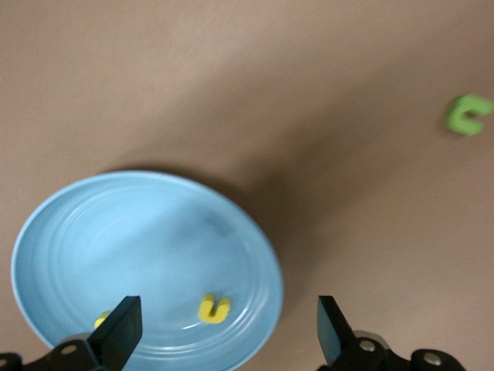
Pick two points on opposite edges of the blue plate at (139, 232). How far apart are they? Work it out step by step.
Real size ≈ 19.1 cm
Edge pixels: (11, 271), (280, 271)
Size in the image = 280 − 11 = 269 px
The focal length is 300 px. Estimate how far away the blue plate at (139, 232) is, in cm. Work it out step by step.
Depth = focal length × real size / size in the image = 300 × 19.1 / 269 = 21.3 cm
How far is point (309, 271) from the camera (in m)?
0.249
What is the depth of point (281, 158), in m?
0.214
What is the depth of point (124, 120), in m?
0.201
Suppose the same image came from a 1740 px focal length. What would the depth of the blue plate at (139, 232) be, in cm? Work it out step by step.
Depth = focal length × real size / size in the image = 1740 × 19.1 / 269 = 123.5 cm
